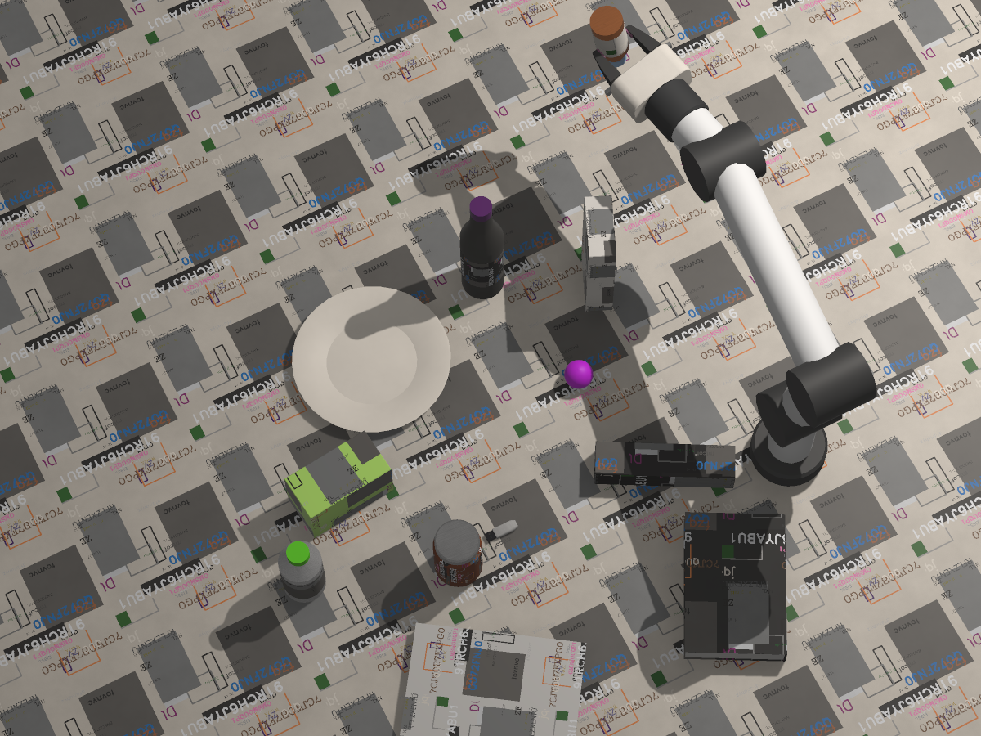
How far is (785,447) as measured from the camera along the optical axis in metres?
3.578

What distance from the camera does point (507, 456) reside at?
367.0 centimetres

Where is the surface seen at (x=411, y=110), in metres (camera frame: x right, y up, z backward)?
(-0.114, 0.371, -3.881)

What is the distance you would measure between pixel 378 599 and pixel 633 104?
74.0 centimetres

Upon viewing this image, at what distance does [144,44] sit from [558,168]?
637mm

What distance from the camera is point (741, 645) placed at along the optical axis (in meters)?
3.530

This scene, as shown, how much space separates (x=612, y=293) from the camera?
145.75 inches

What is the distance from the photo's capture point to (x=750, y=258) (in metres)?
3.416

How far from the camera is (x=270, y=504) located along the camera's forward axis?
11.961 feet

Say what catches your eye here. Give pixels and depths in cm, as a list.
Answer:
- book (735,586): 356.2 cm
- jar (457,553): 351.0 cm

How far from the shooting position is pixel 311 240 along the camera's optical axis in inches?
149.65

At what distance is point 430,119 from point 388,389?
0.425 metres

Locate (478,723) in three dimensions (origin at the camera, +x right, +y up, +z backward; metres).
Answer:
(-0.015, -0.463, -3.505)

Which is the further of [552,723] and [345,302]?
[345,302]

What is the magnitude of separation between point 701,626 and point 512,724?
0.920ft

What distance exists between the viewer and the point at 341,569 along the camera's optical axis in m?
3.609
